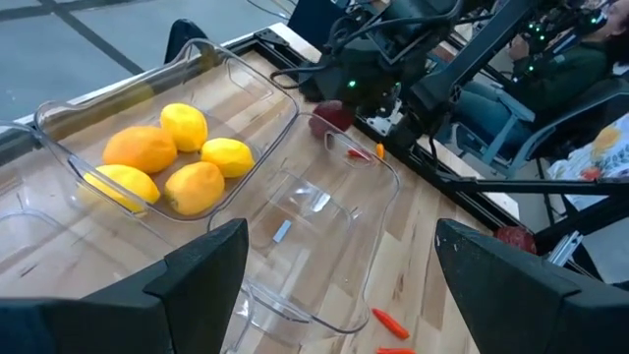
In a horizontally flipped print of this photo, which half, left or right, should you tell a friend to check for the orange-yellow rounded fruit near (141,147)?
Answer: Right
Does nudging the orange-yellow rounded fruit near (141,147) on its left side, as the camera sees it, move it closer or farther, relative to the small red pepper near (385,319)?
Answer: Closer
